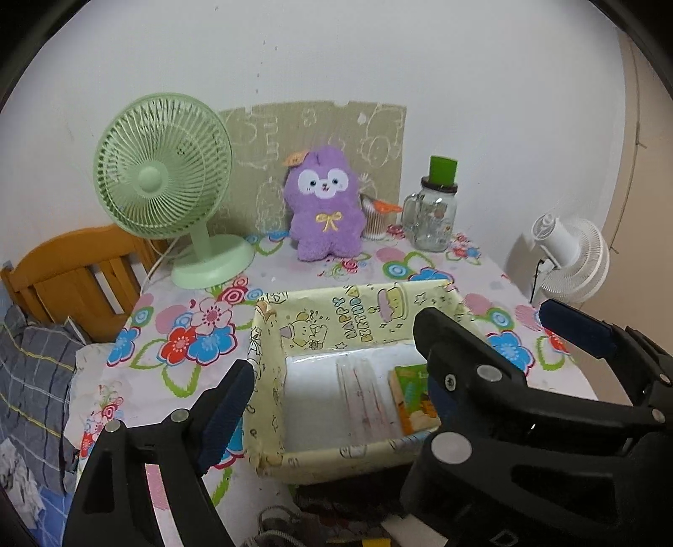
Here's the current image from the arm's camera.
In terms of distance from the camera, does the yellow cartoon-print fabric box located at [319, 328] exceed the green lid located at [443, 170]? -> No
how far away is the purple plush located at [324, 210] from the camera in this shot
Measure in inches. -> 17.1 in
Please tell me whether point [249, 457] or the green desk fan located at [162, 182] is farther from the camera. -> The green desk fan located at [162, 182]
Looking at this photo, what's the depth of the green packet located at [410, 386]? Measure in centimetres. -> 23.2 cm
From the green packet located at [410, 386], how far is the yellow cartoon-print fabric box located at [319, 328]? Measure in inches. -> 4.3 in
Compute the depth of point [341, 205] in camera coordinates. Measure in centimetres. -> 44.0 cm
